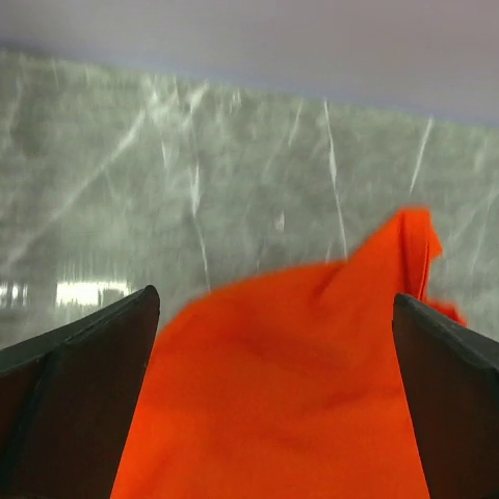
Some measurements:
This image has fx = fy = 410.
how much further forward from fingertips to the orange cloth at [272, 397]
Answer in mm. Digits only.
14
